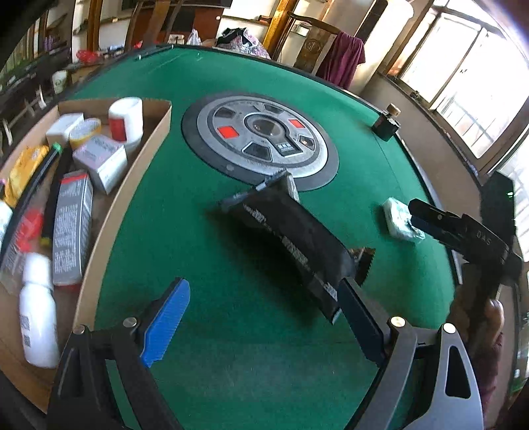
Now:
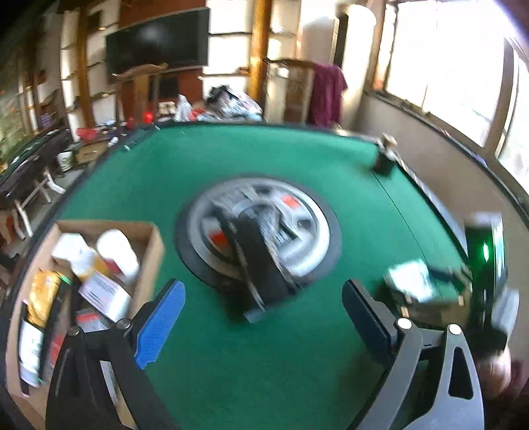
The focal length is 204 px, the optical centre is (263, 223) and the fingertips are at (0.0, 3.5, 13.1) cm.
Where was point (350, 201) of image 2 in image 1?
[349, 142]
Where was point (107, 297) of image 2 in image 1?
[104, 154]
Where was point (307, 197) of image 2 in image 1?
[312, 126]
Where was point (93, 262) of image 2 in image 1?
[94, 128]
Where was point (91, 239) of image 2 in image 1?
[93, 116]
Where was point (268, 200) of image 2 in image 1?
[277, 117]
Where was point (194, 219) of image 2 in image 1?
[205, 113]
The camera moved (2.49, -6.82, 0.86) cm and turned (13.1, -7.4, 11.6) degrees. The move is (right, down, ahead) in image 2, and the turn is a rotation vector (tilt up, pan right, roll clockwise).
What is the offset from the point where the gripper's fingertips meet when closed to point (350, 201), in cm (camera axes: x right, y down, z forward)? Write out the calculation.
In image 1: (349, 142)
Lens distortion: too large to triangulate
Depth ≈ 33.2 cm
Right of the camera ≈ 15.1 cm
Down from the camera ≈ -3.8 cm
Offset = (right, down, depth) − fingertips = (15.1, -3.8, 33.2) − (0.0, 3.5, 13.1) = (15.1, -7.3, 20.1) cm
Between the fingers? no
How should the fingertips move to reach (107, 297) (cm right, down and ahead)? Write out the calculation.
In image 1: (104, 154)
Lens distortion: too large to triangulate
Depth ≈ 13.7 cm
Right of the camera ≈ -14.3 cm
Down from the camera ≈ 6.7 cm
Offset = (right, down, depth) − fingertips = (-14.3, 6.7, 13.7) − (0.0, 3.5, 13.1) = (-14.3, 3.2, 0.6) cm
Between the fingers? no
